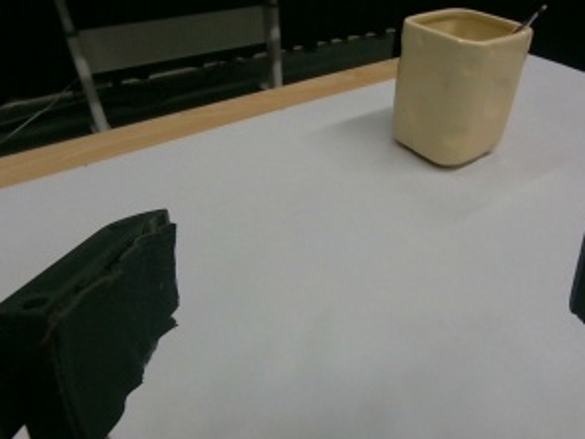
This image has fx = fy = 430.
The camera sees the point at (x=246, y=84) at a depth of 82.6 inches.
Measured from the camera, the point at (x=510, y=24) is 13.2 inches away.
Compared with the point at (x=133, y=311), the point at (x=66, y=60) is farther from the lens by 69.9 inches.
